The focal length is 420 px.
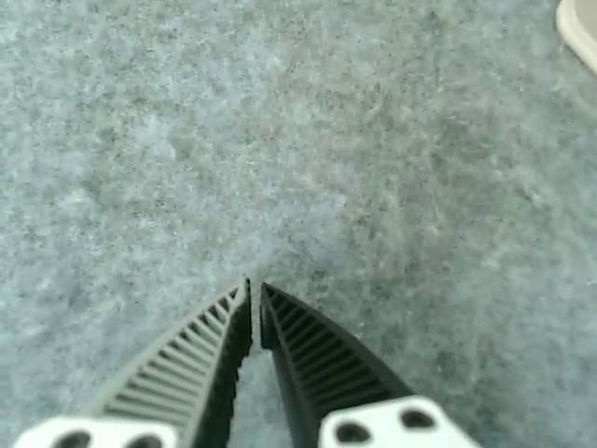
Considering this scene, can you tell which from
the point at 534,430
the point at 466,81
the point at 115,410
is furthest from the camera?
the point at 466,81

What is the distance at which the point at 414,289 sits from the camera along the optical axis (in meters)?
0.141

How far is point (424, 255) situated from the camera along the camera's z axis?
144 mm

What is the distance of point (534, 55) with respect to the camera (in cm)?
15.8

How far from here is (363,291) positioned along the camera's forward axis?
0.142 metres

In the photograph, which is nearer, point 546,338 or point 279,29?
point 546,338

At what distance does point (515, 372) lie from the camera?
0.135 meters

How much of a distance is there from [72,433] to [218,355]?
32mm

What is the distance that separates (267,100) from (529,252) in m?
0.106

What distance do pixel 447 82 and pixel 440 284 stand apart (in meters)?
0.074

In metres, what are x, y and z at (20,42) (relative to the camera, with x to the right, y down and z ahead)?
(-0.108, -0.072, 0.164)

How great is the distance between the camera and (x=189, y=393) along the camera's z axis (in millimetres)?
83

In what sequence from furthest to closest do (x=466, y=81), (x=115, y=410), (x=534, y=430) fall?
1. (x=466, y=81)
2. (x=534, y=430)
3. (x=115, y=410)

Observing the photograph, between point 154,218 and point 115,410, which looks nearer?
point 115,410

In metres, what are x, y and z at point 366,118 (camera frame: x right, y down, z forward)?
(0.025, -0.040, 0.154)

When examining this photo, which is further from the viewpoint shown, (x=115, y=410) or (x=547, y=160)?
(x=547, y=160)

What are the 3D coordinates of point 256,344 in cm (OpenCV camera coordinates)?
(-1.3, 3.9, 13.8)

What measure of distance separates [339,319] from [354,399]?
0.060m

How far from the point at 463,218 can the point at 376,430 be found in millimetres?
96

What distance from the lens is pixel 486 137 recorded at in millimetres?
152

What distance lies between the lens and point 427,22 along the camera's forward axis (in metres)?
0.162

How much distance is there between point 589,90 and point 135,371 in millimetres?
175

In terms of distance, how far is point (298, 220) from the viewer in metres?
0.147
